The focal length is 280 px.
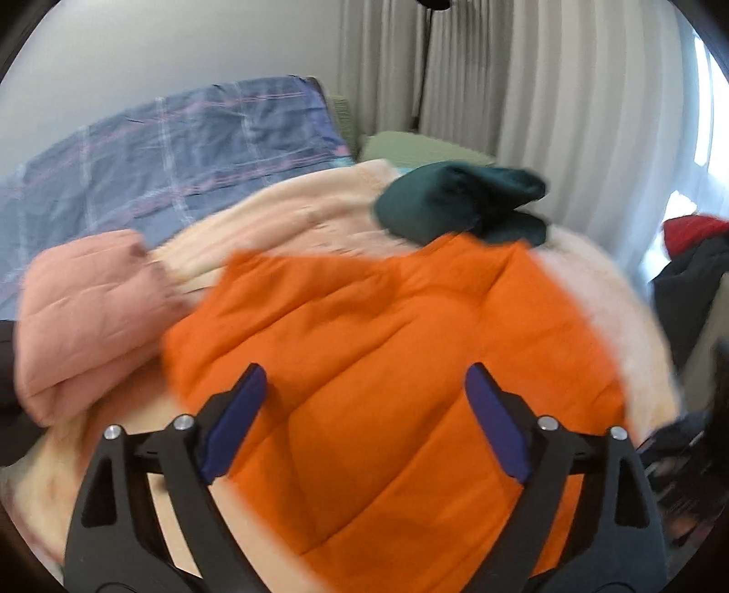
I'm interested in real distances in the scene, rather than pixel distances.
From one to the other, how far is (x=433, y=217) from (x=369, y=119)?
1.12 m

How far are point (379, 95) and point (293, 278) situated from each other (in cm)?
130.2

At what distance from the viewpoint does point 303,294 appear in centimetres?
17.4

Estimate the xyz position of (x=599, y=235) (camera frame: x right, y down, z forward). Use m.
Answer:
(0.800, -0.189, 0.695)

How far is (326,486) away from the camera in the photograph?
10.5 centimetres

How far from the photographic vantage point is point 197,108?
686mm

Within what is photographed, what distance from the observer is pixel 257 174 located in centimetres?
82.4

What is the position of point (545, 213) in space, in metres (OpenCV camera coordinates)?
(0.660, -0.283, 0.849)

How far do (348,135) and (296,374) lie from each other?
1.26m

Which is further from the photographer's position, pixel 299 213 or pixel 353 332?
pixel 299 213

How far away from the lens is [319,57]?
1.02 meters

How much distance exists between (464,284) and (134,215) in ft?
2.82

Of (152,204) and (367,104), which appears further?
(367,104)

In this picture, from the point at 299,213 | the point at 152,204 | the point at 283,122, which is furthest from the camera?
the point at 283,122

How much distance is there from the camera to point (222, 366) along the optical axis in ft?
0.47

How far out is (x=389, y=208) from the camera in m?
0.49

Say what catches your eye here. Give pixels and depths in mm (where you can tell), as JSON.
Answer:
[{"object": "blue plaid sheet", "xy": [173, 146], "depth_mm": 658}, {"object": "orange quilted puffer jacket", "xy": [387, 346], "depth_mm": 152}, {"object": "pink quilted garment", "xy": [91, 310]}, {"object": "folded dark green garment", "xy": [459, 205], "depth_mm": 348}]

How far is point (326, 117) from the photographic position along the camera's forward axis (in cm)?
97.3
